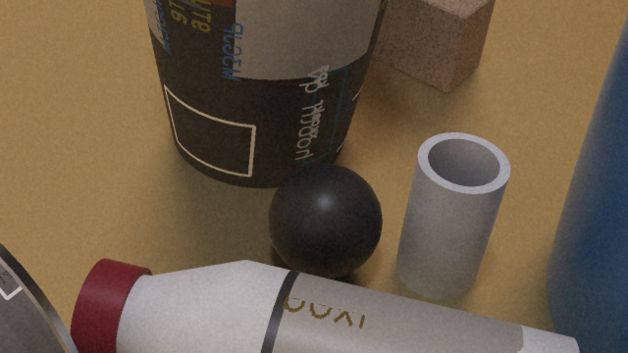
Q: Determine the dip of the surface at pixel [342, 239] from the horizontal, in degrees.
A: 63 deg
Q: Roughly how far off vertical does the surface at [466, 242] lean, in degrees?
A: 0 deg
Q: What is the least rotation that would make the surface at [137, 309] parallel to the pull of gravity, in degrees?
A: 56 deg
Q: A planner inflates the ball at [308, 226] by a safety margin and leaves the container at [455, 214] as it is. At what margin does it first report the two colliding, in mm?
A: 7 mm
